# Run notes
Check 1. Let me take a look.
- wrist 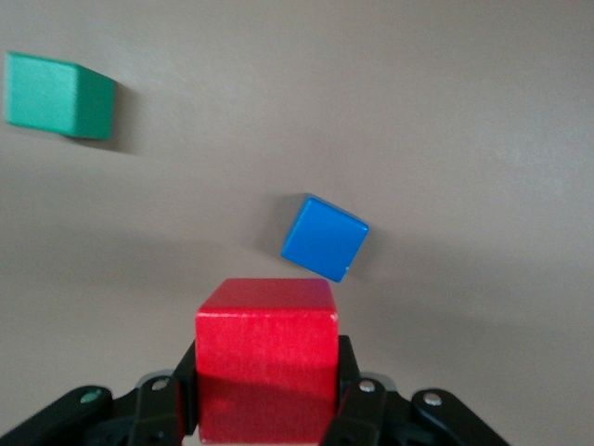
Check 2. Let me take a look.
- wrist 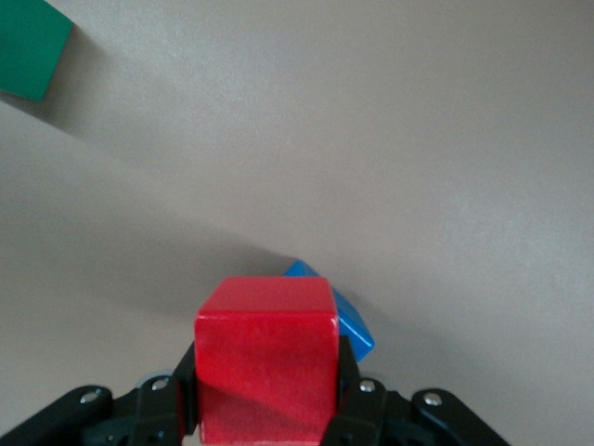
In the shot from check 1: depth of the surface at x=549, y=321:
0.323 m.
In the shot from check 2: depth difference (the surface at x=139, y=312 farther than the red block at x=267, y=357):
0.094 m.
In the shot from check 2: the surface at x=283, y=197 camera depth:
0.212 m.
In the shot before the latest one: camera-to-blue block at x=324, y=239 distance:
0.265 m.
